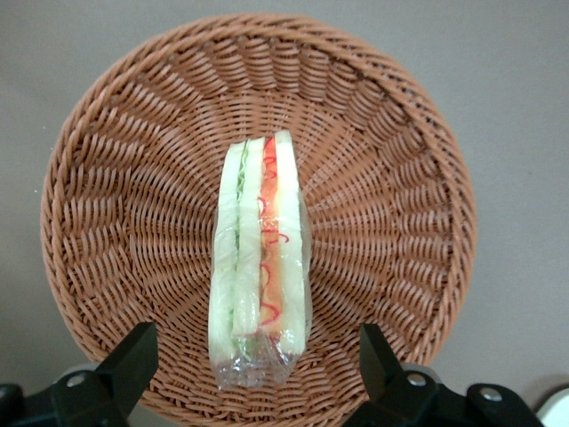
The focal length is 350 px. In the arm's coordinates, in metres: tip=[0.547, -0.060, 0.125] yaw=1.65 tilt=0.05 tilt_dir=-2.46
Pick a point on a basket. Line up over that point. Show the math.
Basket: pixel (382, 223)
Going straight down, the gripper lands at: (261, 327)
Offset right in the picture ≈ 0.084 m
Offset up in the picture ≈ 0.033 m
Picture right, in the arm's axes = (cos(yaw), sin(yaw)) = (cos(1.65), sin(1.65)) = (-0.079, 0.997)
Picture up, in the arm's axes = (-sin(yaw), cos(yaw)) = (-0.997, -0.079)
Move = offset right * picture right + offset up * picture up = 0.084 * (-0.079, 0.997) + 0.033 * (-0.997, -0.079) = (-0.040, 0.081) m
Goal = tip + move = (0.547, -0.060) + (-0.040, 0.081) = (0.507, 0.021) m
Length of the move = sqrt((-0.040)^2 + 0.081^2) = 0.090 m
Lined up before moving (within 0.02 m)? 0.090 >= 0.02, so no
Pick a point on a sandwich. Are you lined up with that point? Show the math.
Sandwich: pixel (260, 258)
Going straight down, the gripper lands at: (261, 327)
Offset right in the picture ≈ -0.002 m
Offset up in the picture ≈ 0.029 m
Picture right, in the arm's axes = (cos(yaw), sin(yaw)) = (cos(1.65), sin(1.65)) = (-0.079, 0.997)
Picture up, in the arm's axes = (-sin(yaw), cos(yaw)) = (-0.997, -0.079)
Move = offset right * picture right + offset up * picture up = -0.002 * (-0.079, 0.997) + 0.029 * (-0.997, -0.079) = (-0.029, -0.004) m
Goal = tip + move = (0.547, -0.060) + (-0.029, -0.004) = (0.518, -0.064) m
Length of the move = sqrt((-0.029)^2 + (-0.004)^2) = 0.029 m
Lined up (within 0.02 m)? 0.029 >= 0.02, so no
